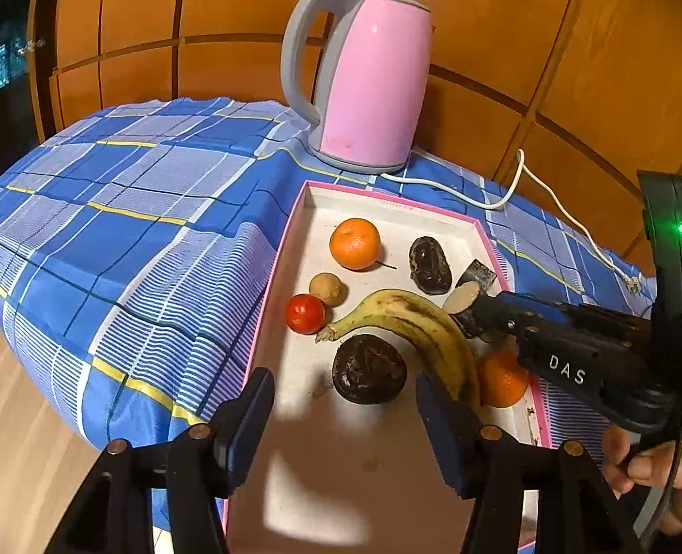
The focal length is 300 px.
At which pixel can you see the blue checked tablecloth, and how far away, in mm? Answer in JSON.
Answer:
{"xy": [104, 228], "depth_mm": 235}

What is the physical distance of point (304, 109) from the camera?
31.9cm

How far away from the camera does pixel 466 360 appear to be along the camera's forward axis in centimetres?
17.2

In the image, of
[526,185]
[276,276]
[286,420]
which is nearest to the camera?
[286,420]

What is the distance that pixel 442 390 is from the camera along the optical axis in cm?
9.7

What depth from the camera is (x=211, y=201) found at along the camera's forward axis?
0.28 meters

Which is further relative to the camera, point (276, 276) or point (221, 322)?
point (276, 276)

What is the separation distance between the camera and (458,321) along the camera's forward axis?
0.19 meters

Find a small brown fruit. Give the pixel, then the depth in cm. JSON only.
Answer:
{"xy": [326, 287], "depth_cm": 20.1}

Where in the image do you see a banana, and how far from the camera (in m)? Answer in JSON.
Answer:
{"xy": [414, 325], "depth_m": 0.192}

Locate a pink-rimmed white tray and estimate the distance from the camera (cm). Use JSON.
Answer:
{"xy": [397, 204], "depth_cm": 29.0}

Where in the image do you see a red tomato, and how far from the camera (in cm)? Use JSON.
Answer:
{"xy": [304, 314], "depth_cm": 18.2}

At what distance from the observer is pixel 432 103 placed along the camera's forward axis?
17.51 inches

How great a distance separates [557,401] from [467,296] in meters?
0.13

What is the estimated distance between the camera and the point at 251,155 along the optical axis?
14.25 inches

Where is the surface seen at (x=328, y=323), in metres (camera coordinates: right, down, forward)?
(-0.009, 0.032, 0.205)

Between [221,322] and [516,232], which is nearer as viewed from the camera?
[221,322]

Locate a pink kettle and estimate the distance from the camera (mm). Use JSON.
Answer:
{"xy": [371, 83], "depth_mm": 286}

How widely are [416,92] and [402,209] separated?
0.540 ft

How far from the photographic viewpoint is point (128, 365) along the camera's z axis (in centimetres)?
15.3

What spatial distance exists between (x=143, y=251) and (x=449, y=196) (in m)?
0.37

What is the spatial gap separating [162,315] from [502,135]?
56.3 centimetres

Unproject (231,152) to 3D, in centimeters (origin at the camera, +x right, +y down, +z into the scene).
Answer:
(-14.9, -17.1, 36.3)
